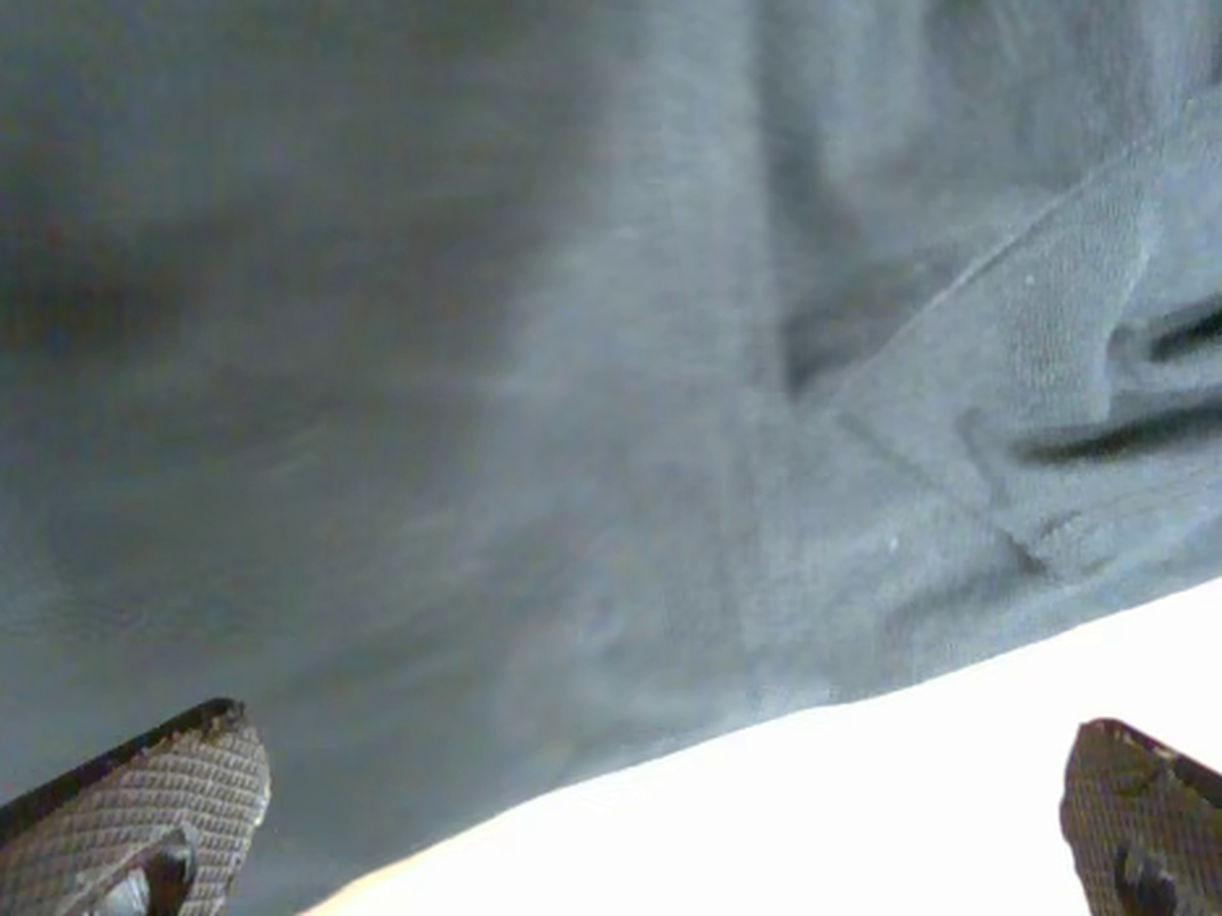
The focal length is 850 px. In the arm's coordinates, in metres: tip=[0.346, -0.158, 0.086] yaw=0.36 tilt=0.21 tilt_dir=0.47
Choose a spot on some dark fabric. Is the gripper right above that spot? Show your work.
Dark fabric: at (524, 370)
Going straight down, the gripper lands at: (569, 421)
Offset right in the image ≈ -0.008 m
Offset up in the image ≈ 0.012 m
Image right, in the arm's axes = (cos(yaw), sin(yaw)) = (cos(0.36), sin(0.36)) = (0.936, 0.352)
Image up, in the arm's axes = (-sin(yaw), cos(yaw)) = (-0.352, 0.936)
Move = offset right * image right + offset up * image up = -0.008 * (0.936, 0.352) + 0.012 * (-0.352, 0.936) = (-0.012, 0.008) m
Target = tip + move = (0.346, -0.158) + (-0.012, 0.008) = (0.334, -0.150) m
Distance to move = sqrt((-0.012)^2 + 0.008^2) = 0.014 m
Lined up (within 0.02 m)? 0.014 < 0.02, so yes
